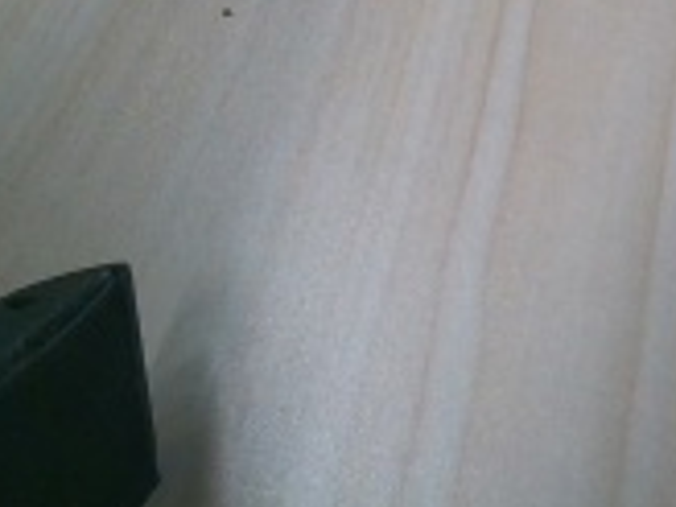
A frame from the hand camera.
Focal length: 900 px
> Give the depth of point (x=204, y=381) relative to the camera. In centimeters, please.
It's 10.6 cm away.
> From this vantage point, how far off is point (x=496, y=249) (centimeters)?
Estimated at 10.7 cm.
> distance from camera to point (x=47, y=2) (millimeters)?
Roughly 134 mm from the viewpoint.
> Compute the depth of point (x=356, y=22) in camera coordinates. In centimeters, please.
Close to 12.5 cm.
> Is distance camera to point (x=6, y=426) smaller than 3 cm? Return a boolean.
False
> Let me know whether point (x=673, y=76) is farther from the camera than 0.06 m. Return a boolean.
True
